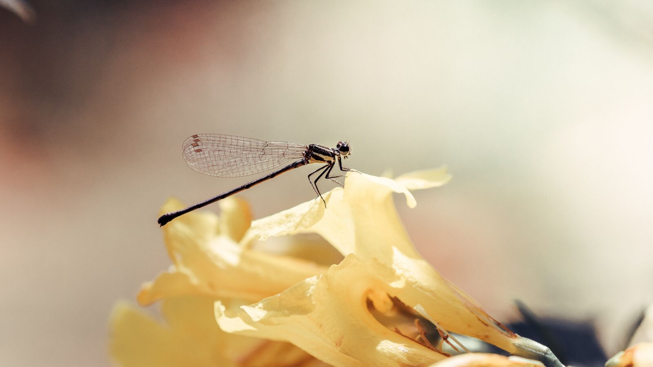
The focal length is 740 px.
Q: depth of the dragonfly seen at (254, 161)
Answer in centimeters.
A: 12.7 cm
